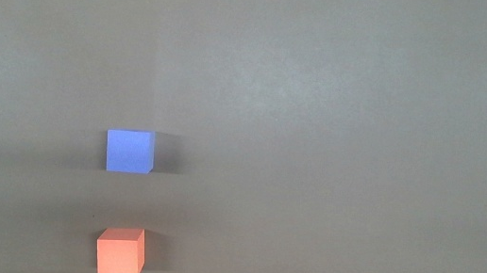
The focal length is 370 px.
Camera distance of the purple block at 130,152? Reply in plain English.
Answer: The purple block at 130,152 sits 526mm from the camera.
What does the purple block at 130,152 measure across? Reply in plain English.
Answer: A grasp on the purple block at 130,152 requires a jaw opening of about 67mm.
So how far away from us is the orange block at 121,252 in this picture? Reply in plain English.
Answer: The z-distance from the camera to the orange block at 121,252 is 557mm.
